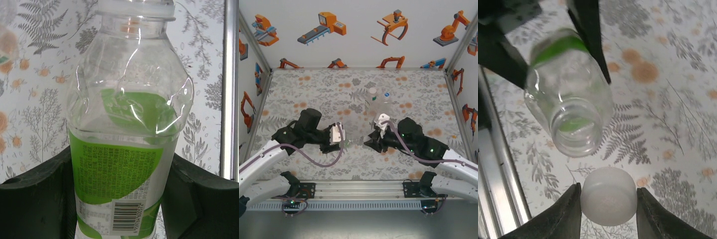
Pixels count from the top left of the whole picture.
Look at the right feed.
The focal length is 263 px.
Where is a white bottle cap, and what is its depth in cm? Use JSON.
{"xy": [609, 194], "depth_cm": 13.7}
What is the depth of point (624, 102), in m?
0.430
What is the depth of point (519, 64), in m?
0.191
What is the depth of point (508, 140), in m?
0.415
